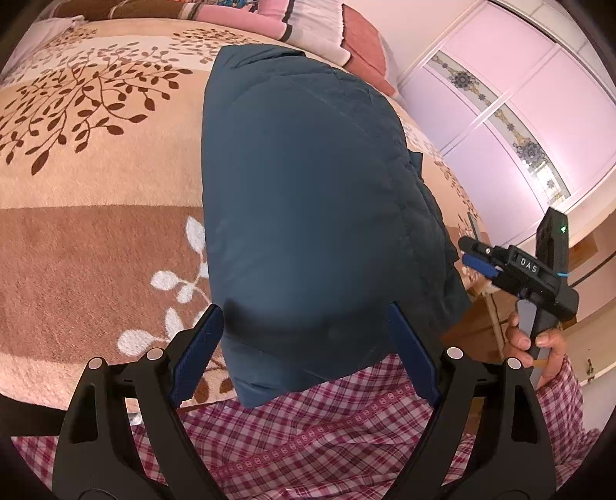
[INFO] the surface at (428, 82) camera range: 145 centimeters.
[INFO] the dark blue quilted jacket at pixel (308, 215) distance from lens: 13 centimeters.
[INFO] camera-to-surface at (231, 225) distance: 14 centimeters.
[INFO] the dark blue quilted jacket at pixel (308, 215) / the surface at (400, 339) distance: 8 centimeters.
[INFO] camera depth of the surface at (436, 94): 142 centimeters.
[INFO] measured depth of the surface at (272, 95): 15 centimeters.
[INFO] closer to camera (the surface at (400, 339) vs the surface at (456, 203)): The surface at (400, 339).
